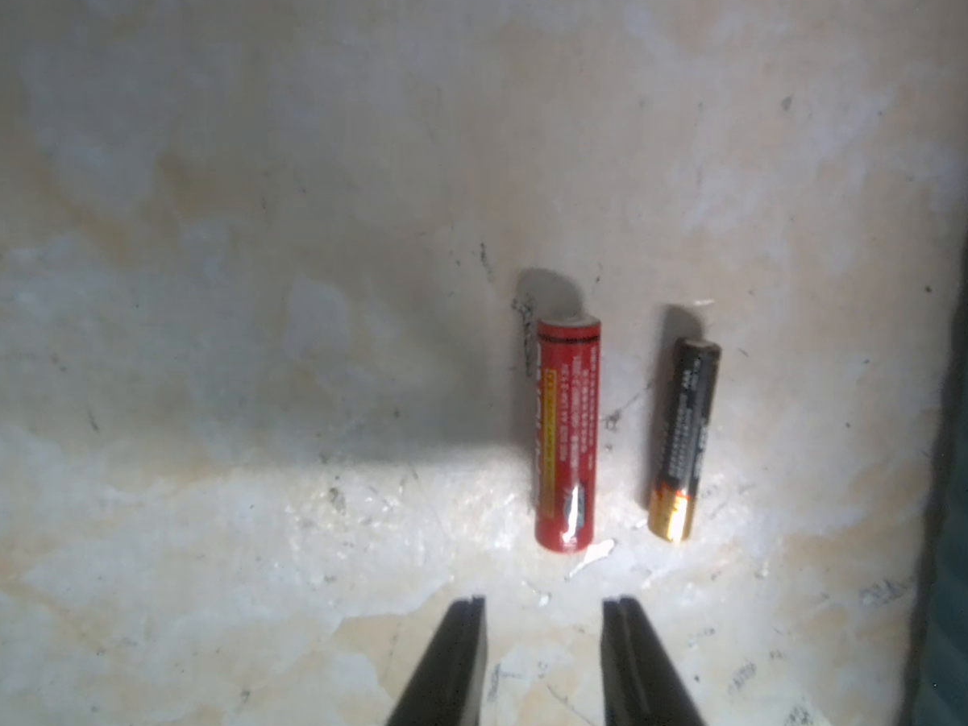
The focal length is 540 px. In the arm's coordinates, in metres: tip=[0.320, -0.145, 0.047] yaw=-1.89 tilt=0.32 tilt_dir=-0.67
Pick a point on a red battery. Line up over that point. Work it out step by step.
Red battery: at (567, 434)
Where the gripper would land: (547, 551)
Error right in the picture ~ 0.004 m
Error up in the picture ~ 0.025 m
Picture right, in the arm's axes = (cos(yaw), sin(yaw)) = (cos(-1.89), sin(-1.89)) = (-0.314, -0.949)
Picture up, in the arm's axes = (-sin(yaw), cos(yaw)) = (0.949, -0.314)
Move = error right * picture right + error up * picture up = 0.004 * (-0.314, -0.949) + 0.025 * (0.949, -0.314) = (0.022, -0.012) m
Goal = tip + move = (0.320, -0.145) + (0.022, -0.012) = (0.342, -0.157) m
Length of the move = sqrt(0.022**2 + (-0.012)**2) = 0.025 m
Lined up before the move (within 0.02 m)? 0.025 >= 0.02, so no
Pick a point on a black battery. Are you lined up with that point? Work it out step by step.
Black battery: at (681, 441)
Where the gripper would land: (547, 551)
Error right in the picture ~ 0.030 m
Error up in the picture ~ 0.021 m
Picture right, in the arm's axes = (cos(yaw), sin(yaw)) = (cos(-1.89), sin(-1.89)) = (-0.314, -0.949)
Picture up, in the arm's axes = (-sin(yaw), cos(yaw)) = (0.949, -0.314)
Move = error right * picture right + error up * picture up = 0.030 * (-0.314, -0.949) + 0.021 * (0.949, -0.314) = (0.011, -0.035) m
Goal = tip + move = (0.320, -0.145) + (0.011, -0.035) = (0.331, -0.180) m
Length of the move = sqrt(0.011**2 + (-0.035)**2) = 0.037 m
Lined up (within 0.02 m)? 0.037 >= 0.02, so no
